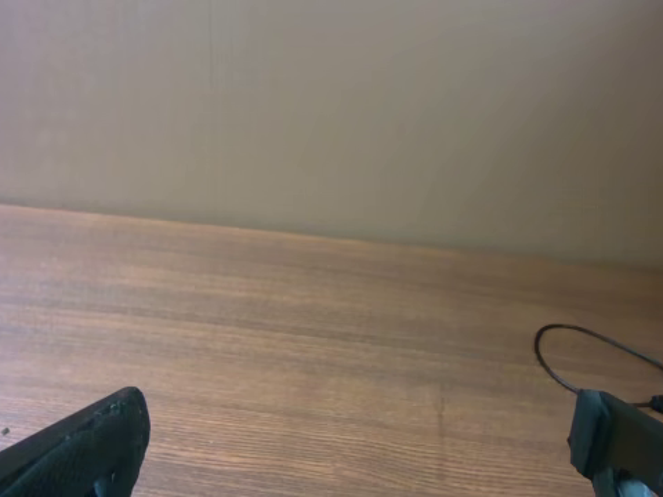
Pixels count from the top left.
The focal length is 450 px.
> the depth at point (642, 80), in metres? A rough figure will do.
Point (642, 80) appears at a camera distance of 0.52 metres.
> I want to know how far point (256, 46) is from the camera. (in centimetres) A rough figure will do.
Point (256, 46) sits 56 centimetres from the camera.
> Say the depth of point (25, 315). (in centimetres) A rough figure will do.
Seen from the camera, point (25, 315) lies at a depth of 44 centimetres.
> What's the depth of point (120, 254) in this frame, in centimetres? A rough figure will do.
Point (120, 254) appears at a camera distance of 56 centimetres.
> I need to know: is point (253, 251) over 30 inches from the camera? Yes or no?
No
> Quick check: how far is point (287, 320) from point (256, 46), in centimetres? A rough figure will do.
The distance of point (287, 320) from point (256, 46) is about 34 centimetres.
